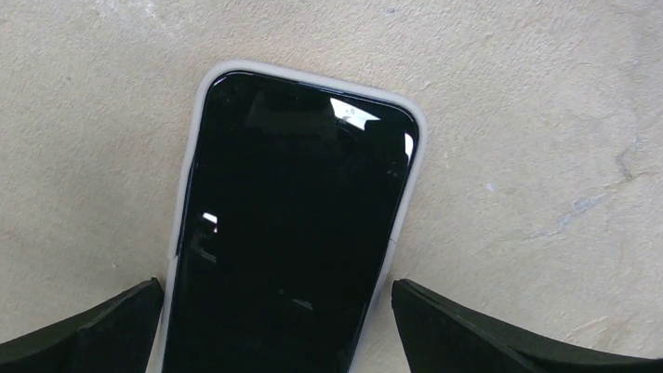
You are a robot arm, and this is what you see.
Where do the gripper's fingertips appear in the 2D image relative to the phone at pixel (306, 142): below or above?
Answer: Below.
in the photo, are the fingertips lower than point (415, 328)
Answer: No.
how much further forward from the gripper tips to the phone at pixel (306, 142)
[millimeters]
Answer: 22 mm.
